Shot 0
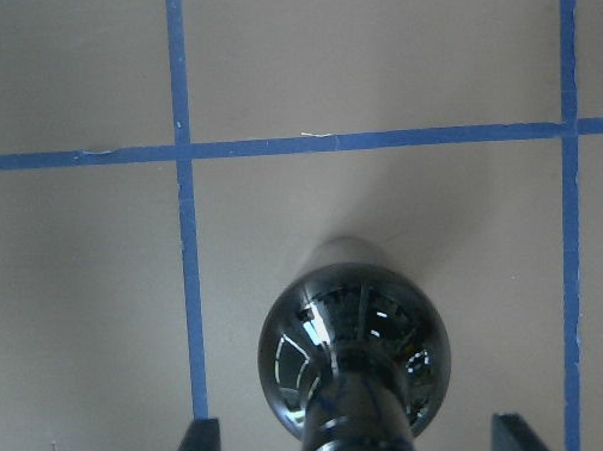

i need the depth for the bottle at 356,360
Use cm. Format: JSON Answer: {"value_cm": 18}
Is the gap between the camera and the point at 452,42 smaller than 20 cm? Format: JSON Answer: {"value": false}
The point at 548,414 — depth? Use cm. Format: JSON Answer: {"value_cm": 35}
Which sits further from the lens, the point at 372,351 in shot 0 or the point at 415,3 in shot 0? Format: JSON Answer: {"value": "point at 415,3 in shot 0"}
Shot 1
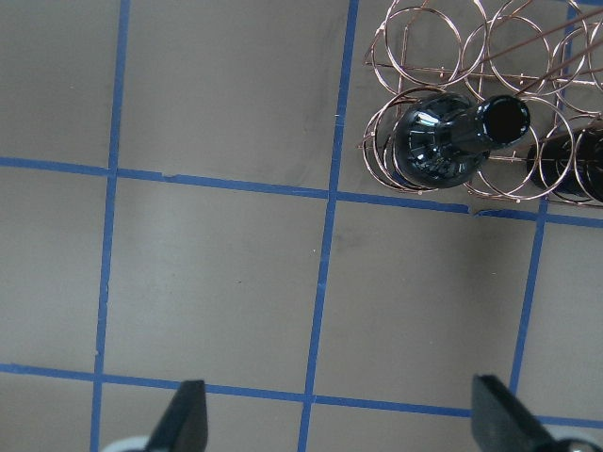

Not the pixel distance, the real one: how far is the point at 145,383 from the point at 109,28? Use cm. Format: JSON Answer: {"value_cm": 40}
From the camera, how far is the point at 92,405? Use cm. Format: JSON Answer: {"value_cm": 51}
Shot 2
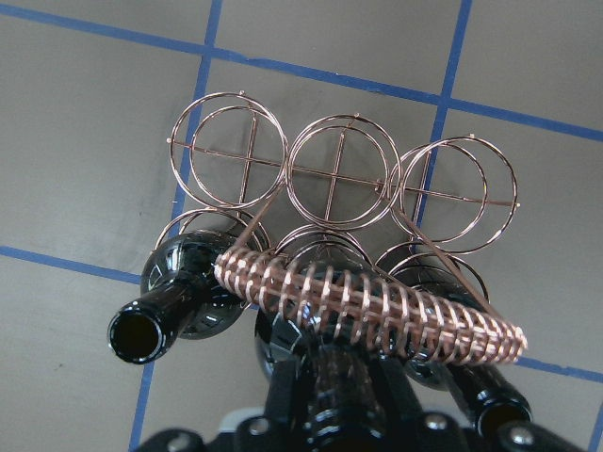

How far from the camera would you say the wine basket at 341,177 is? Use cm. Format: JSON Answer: {"value_cm": 43}
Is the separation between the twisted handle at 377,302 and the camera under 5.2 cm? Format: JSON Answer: {"value": false}
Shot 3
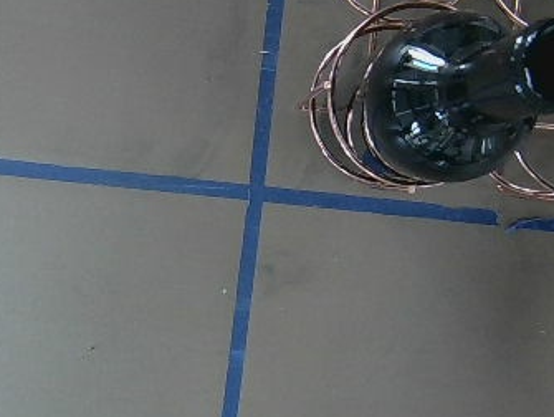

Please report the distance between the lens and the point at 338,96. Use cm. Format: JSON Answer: {"value_cm": 48}
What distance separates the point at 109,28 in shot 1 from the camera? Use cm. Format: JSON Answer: {"value_cm": 47}
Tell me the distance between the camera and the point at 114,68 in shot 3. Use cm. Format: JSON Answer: {"value_cm": 47}
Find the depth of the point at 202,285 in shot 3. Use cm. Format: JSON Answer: {"value_cm": 48}
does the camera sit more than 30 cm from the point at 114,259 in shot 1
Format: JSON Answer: {"value": true}
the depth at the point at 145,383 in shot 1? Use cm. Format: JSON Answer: {"value_cm": 51}
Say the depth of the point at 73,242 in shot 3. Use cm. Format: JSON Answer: {"value_cm": 47}
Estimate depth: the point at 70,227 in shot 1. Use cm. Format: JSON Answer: {"value_cm": 49}
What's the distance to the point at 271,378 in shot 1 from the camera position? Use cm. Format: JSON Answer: {"value_cm": 51}
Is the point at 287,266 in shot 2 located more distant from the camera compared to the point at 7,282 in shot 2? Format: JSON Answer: {"value": false}
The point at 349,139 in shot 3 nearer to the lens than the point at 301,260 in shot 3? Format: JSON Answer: {"value": true}
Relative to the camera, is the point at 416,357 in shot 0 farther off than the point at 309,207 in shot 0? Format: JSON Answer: {"value": false}
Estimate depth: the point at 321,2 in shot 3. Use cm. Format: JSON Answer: {"value_cm": 48}
